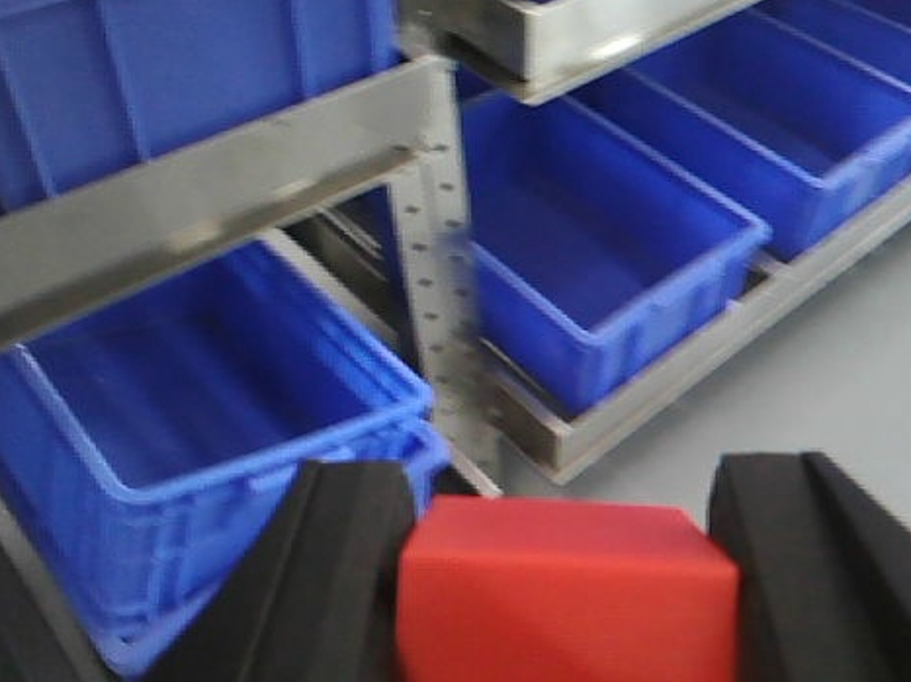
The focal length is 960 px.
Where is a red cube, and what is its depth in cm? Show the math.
Pixel: (567, 628)
Edge pixels: (397, 627), (733, 639)
Apparent size = √((733 - 397)² + (639 - 627)²) = 336 px
True size ≈ 3.4 cm
Distance = focal length × true size / apparent size = 960 × 3.4 / 336 = 9.7 cm
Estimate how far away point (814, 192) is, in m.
1.387
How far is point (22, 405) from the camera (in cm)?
88.6
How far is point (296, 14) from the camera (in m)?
0.728
